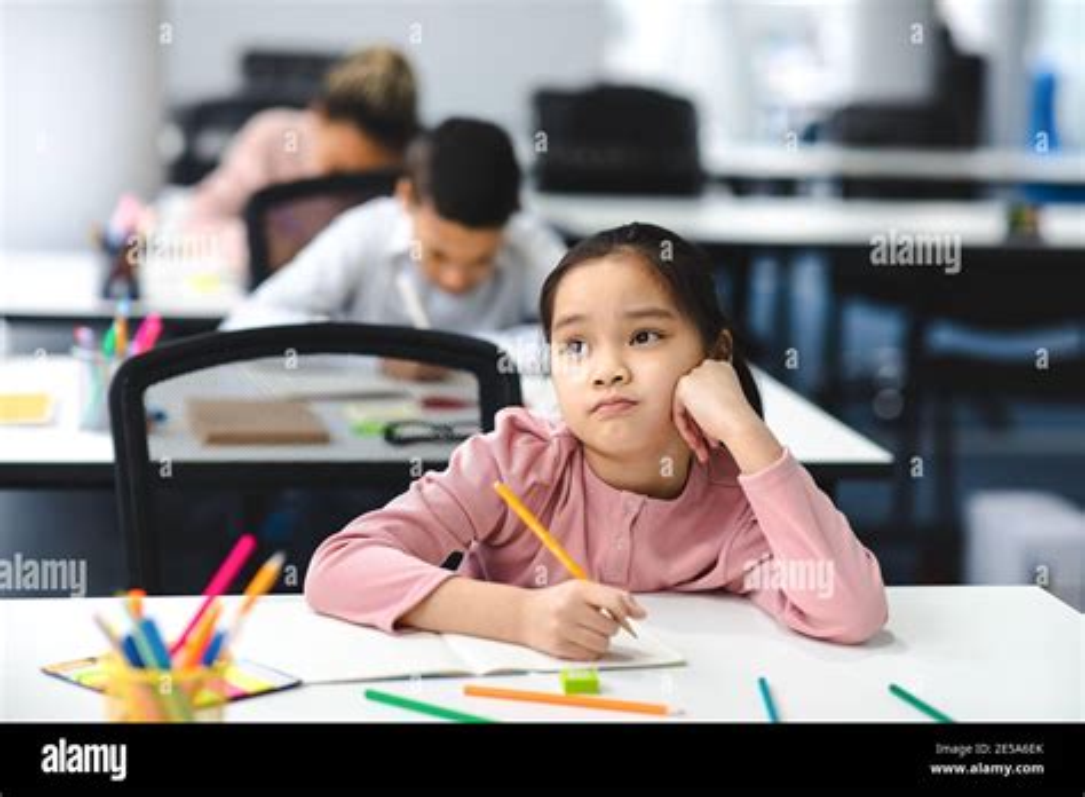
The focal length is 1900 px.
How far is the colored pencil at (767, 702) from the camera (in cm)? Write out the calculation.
Edges: (759, 676), (776, 723)
True size across the line of sight ~ 3.6 cm
Size in the image = sqrt((776 - 759)**2 + (723 - 676)**2) = 50 px
Depth = focal length * true size / size in the image = 1900 * 3.6 / 50 = 136.8 cm
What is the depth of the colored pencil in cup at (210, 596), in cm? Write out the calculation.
Edges: (253, 534), (172, 655)
True size across the line of sight ~ 10.2 cm
Size in the image = sqrt((253 - 172)**2 + (655 - 534)**2) = 146 px
Depth = focal length * true size / size in the image = 1900 * 10.2 / 146 = 132.7 cm
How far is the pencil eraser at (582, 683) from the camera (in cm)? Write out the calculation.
Edges: (560, 682), (600, 682)
True size across the line of sight ~ 2.9 cm
Size in the image = 600 - 560 = 40 px
Depth = focal length * true size / size in the image = 1900 * 2.9 / 40 = 137.8 cm
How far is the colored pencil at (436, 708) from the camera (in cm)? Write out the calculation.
Edges: (364, 691), (487, 723)
True size across the line of sight ~ 8.9 cm
Size in the image = sqrt((487 - 364)**2 + (723 - 691)**2) = 127 px
Depth = focal length * true size / size in the image = 1900 * 8.9 / 127 = 133.1 cm
